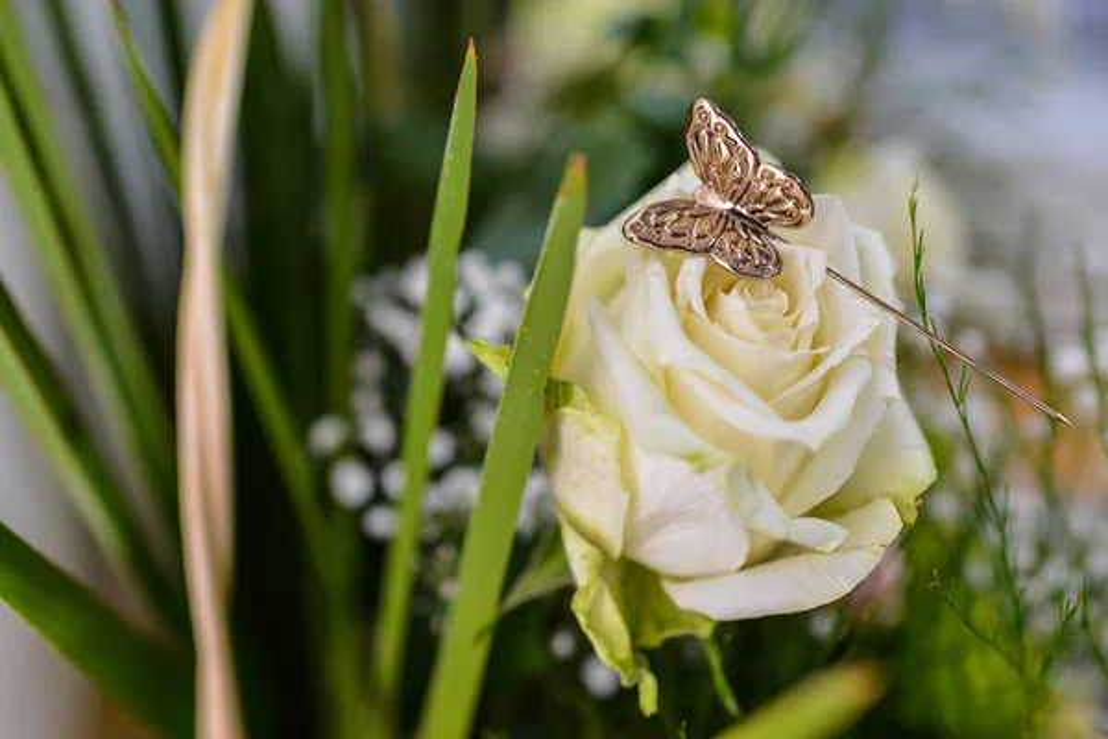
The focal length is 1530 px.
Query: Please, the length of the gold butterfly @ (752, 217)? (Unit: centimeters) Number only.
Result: 6.6
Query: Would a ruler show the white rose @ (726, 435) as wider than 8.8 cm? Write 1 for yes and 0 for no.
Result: 0
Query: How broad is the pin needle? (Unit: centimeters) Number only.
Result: 0.1
